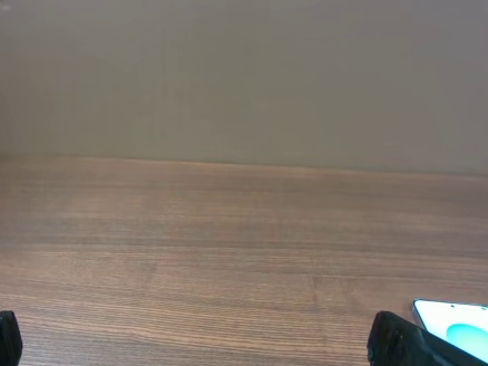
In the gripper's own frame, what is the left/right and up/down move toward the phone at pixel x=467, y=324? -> right by 23.4 centimeters and down by 16.0 centimeters
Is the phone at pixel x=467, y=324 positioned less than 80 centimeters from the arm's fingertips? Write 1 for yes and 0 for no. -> 1
